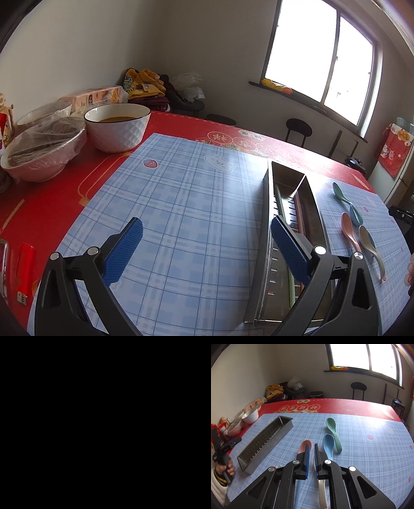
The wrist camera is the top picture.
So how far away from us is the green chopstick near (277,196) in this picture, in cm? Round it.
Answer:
27 cm
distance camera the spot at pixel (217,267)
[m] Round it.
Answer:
0.15 m
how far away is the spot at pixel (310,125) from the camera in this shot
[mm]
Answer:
1163 mm
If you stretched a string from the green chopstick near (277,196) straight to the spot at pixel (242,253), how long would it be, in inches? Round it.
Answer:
6 in
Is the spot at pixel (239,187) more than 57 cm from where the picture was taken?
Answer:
no
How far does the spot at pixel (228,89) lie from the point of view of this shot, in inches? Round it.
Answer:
44 in
